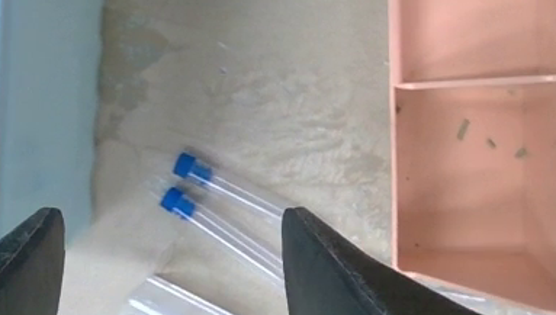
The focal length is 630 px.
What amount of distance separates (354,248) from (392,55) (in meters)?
0.176

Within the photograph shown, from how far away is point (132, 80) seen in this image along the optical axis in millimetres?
340

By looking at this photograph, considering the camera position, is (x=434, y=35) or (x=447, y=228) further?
(x=447, y=228)

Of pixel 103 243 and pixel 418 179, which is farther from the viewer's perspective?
pixel 103 243

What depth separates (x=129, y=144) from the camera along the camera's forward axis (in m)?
0.343

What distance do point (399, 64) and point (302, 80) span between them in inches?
2.44

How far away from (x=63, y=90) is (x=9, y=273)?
19.4cm

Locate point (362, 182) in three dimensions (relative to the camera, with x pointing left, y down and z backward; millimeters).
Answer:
(-41, 12, -329)

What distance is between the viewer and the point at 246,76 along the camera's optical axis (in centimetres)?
33.2

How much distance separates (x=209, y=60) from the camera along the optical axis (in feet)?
1.095

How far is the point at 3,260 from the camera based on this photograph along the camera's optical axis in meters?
0.101

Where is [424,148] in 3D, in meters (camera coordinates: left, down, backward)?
(-0.069, -0.004, -0.320)

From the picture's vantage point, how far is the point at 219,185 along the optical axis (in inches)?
13.28

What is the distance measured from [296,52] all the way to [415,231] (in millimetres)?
106

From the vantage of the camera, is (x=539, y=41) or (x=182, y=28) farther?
(x=182, y=28)

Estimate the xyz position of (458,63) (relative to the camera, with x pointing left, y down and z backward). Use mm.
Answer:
(-77, -42, -292)

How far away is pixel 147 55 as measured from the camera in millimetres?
338

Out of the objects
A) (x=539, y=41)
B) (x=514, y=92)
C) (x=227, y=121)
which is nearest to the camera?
(x=539, y=41)

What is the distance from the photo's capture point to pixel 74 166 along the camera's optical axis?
30.8 centimetres

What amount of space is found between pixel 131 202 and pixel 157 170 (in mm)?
24

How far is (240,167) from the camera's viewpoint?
1.104 feet

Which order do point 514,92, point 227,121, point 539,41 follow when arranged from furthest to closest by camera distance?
point 227,121
point 514,92
point 539,41

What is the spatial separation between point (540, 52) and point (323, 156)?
108 millimetres
